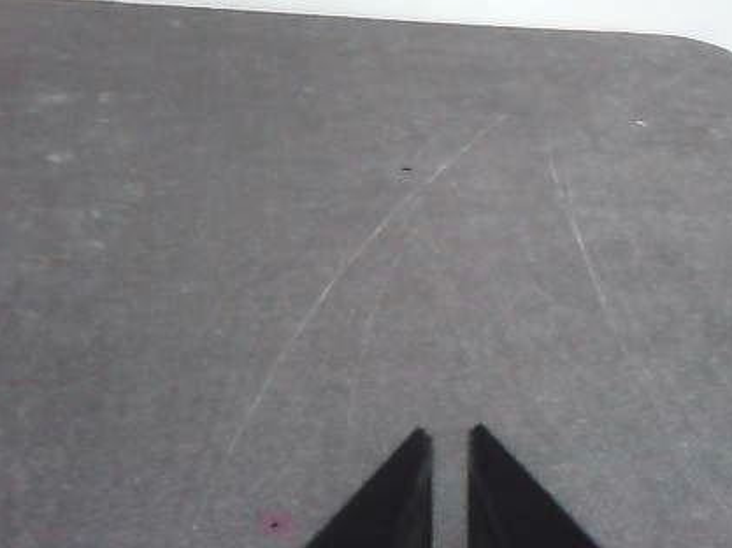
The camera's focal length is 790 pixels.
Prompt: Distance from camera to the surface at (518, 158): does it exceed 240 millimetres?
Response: yes

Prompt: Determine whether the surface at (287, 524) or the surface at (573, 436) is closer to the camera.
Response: the surface at (287, 524)

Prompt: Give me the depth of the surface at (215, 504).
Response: 260 millimetres

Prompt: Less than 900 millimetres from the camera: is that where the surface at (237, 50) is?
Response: yes

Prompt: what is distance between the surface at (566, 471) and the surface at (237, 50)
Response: 437 millimetres

